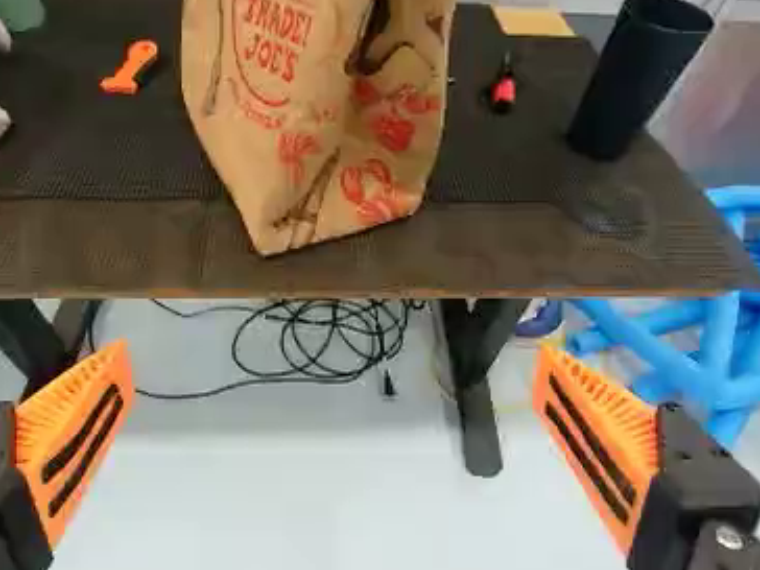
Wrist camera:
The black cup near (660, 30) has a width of 83 mm.
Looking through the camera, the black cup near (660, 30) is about 479 mm away.
